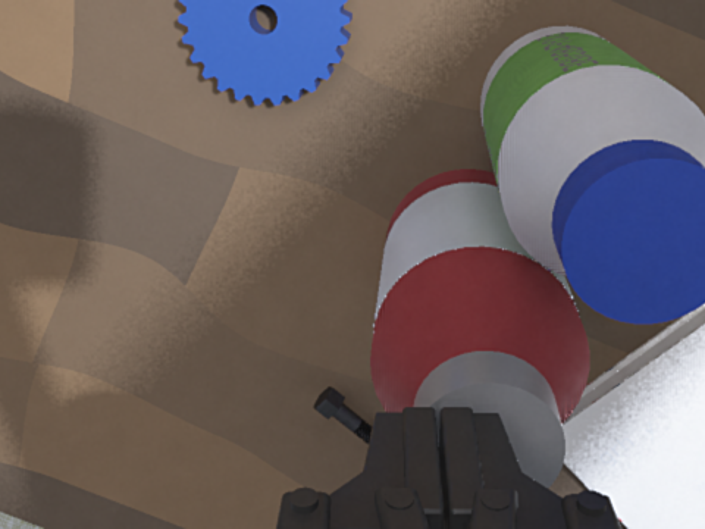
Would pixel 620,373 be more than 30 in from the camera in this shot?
no
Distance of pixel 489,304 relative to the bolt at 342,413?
approx. 4.7 in
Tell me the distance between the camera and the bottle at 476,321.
approx. 7.1 in
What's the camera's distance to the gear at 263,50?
approx. 9.6 in
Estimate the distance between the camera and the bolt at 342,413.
approx. 11.4 in
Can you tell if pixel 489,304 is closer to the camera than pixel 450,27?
yes
